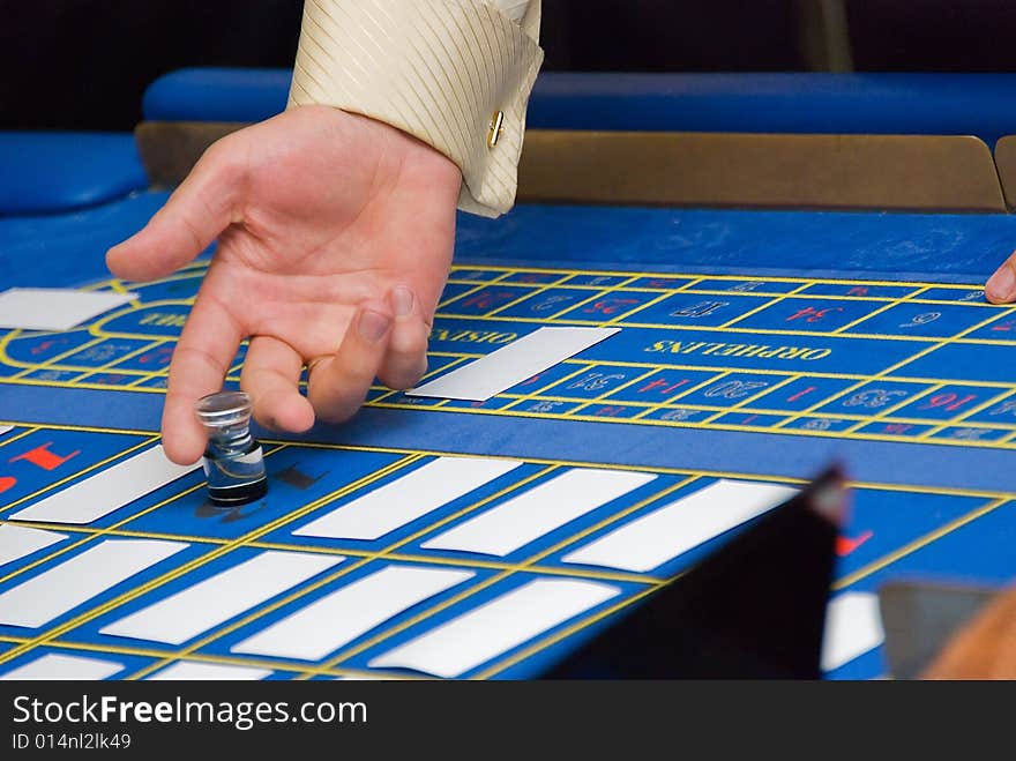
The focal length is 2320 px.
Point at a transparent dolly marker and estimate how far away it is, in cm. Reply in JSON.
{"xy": [231, 449], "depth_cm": 94.6}
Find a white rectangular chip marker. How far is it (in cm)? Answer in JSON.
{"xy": [497, 627], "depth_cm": 83.9}
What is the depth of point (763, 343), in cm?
105.9
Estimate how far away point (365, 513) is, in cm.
92.9
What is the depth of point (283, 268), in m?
1.043
